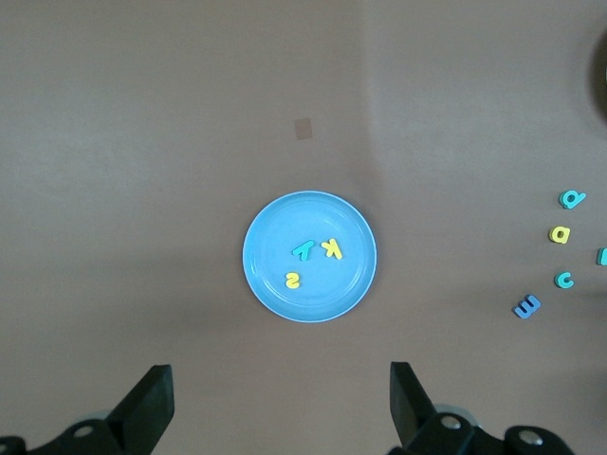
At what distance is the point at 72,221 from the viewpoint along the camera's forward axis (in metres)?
0.57

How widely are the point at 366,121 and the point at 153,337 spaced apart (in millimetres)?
474

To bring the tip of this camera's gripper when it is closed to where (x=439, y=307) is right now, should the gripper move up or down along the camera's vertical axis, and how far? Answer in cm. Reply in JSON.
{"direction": "down", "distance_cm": 5.7}

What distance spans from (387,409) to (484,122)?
1.553 feet

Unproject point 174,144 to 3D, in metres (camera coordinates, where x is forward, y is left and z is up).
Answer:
(0.550, 0.197, 0.131)

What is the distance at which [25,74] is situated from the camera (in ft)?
1.78

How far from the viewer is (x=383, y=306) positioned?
575mm

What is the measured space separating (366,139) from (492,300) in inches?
12.53

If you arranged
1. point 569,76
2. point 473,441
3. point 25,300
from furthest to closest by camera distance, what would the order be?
point 25,300
point 569,76
point 473,441

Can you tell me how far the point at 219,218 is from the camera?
0.56 metres

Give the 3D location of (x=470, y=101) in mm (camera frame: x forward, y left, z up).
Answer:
(537, -242, 191)

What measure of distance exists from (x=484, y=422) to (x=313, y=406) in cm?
28.0

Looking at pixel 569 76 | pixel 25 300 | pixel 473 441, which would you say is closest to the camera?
pixel 473 441

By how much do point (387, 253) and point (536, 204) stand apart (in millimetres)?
237

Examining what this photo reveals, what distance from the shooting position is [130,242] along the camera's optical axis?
22.39 inches

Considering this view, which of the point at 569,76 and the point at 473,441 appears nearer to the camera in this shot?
the point at 473,441

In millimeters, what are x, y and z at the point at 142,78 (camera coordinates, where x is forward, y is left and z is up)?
(539, 242, 227)

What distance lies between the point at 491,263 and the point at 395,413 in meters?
0.49

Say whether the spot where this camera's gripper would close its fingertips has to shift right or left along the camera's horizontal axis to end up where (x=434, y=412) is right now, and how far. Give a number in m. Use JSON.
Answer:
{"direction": "right", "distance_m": 0.051}

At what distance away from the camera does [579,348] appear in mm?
578

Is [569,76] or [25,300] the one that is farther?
[25,300]

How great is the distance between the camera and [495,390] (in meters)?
0.59

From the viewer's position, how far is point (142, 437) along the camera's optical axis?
0.12 metres

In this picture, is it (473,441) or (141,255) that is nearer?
(473,441)

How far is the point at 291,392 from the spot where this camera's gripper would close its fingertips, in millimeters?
473

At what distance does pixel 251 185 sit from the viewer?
1.822 feet

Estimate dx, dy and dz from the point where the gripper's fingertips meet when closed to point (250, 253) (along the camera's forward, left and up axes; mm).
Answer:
(386, 73, 30)
